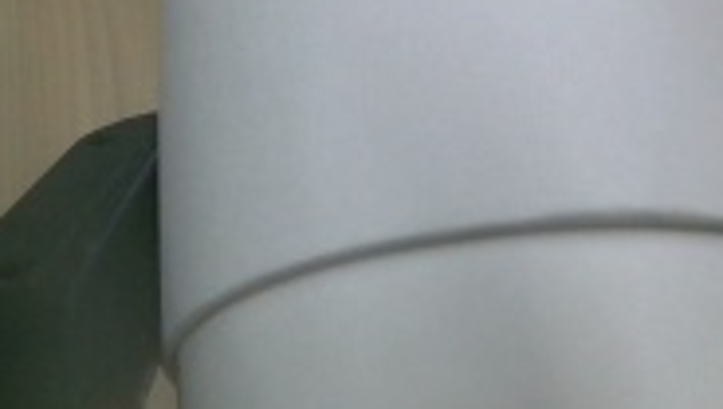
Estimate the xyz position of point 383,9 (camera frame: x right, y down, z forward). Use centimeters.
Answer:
(0.2, -1.4, 5.9)

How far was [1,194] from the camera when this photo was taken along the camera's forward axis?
0.19 metres

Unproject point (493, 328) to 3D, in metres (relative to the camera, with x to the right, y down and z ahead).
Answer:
(0.008, 0.007, 0.052)

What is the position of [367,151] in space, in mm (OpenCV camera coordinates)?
(0, -4, 56)

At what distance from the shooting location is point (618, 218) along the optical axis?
0.174 ft

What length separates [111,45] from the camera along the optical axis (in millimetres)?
217

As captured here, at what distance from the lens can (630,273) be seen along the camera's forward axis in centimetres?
5.2

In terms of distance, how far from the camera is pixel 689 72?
56 millimetres

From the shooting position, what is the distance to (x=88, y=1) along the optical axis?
8.90 inches

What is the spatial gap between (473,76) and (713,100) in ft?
0.05

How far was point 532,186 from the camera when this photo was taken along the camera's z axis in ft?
0.17

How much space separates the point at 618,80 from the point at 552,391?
2.0 centimetres

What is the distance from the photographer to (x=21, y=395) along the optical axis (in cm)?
6.5

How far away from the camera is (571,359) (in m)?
0.05
